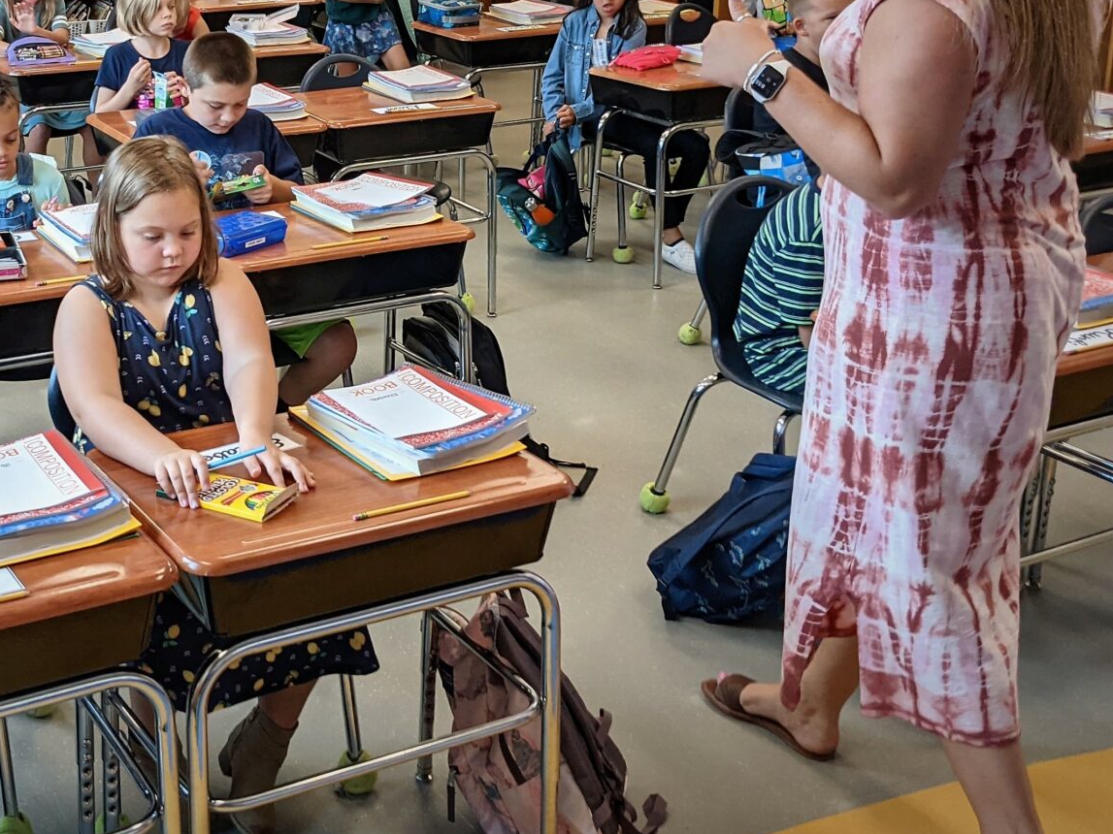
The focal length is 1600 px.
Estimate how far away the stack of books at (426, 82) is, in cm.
515.6
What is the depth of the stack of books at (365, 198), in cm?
373.8
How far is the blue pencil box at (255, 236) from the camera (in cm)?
351.2
